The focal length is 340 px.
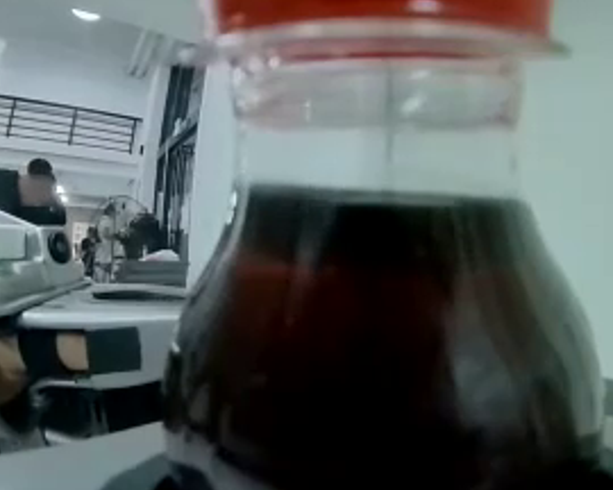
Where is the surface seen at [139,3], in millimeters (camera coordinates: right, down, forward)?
(-1094, -1453, 1838)

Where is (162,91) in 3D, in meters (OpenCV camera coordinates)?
(-2.910, -2.939, 6.416)

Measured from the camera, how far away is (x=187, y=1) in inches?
77.25

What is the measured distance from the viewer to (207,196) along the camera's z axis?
9.735ft

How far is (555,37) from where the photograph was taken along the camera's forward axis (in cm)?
89.3

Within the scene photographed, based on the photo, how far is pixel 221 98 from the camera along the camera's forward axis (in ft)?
9.37

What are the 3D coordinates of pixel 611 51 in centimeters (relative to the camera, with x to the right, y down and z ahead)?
(95.3, -64.5, 73.7)

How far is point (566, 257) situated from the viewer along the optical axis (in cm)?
90.7

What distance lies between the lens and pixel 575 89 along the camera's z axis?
0.85m

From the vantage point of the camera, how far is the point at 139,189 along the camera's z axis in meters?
6.32

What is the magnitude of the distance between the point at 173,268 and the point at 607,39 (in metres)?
2.64

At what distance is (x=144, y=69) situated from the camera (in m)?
6.74

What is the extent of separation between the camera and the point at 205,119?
3156mm
